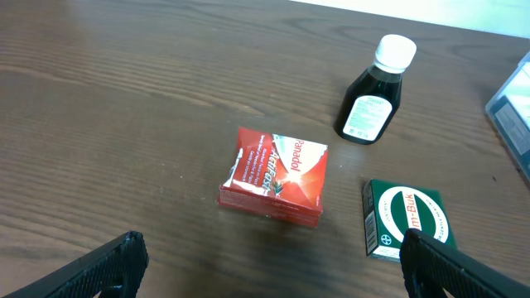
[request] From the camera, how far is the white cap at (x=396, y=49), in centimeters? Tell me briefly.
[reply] The distance from the camera to the white cap at (x=396, y=49) is 22.6 centimeters.
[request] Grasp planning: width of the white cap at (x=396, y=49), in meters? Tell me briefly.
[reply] To fit around the white cap at (x=396, y=49), the fingers should spread 0.030 meters.
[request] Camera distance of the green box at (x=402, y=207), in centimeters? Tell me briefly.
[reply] The range from the camera to the green box at (x=402, y=207) is 22.1 centimeters.
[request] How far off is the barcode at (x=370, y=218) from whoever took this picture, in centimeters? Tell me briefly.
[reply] Relative to the camera, the barcode at (x=370, y=218) sits at a depth of 22.4 centimeters.
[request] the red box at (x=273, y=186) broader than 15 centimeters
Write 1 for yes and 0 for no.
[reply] 0
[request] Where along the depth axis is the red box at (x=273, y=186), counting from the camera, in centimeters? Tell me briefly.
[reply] From the lens, the red box at (x=273, y=186) is about 21.6 centimeters away.
